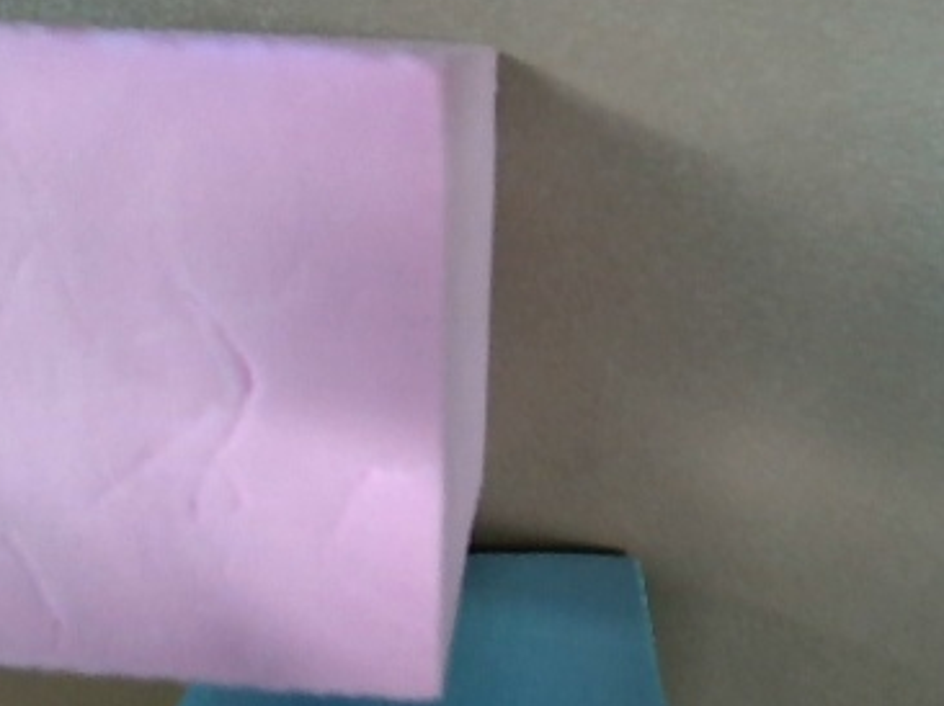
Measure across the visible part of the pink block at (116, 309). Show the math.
True size ~ 6.2 cm
Edge pixels: (99, 672), (130, 31)
Apparent size = sqrt((130 - 99)**2 + (672 - 31)**2) = 642 px
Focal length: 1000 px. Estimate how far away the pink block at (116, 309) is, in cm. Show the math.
Distance from the camera = focal length * true size / apparent size = 1000 * 6.2 / 642 = 9.7 cm
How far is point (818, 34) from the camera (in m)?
0.13
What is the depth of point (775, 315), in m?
0.14
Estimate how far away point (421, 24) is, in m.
0.14
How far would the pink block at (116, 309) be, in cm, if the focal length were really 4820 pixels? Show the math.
Distance from the camera = focal length * true size / apparent size = 4820 * 6.2 / 642 = 46.5 cm
